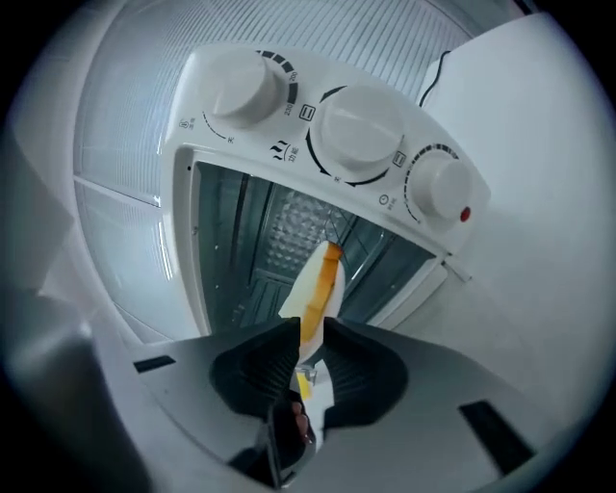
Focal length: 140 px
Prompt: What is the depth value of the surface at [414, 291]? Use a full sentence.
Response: Relative to the camera, the surface at [414, 291] sits at a depth of 129 millimeters.

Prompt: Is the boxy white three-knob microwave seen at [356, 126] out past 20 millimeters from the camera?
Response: yes

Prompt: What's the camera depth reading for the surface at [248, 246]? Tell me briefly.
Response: The surface at [248, 246] is at a depth of 322 millimeters.

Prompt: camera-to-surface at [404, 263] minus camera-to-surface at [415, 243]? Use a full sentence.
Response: From the viewpoint, the surface at [404, 263] is farther than the surface at [415, 243] by approximately 44 millimeters.

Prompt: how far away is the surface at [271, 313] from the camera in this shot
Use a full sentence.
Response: From the lens, the surface at [271, 313] is about 338 millimeters away.

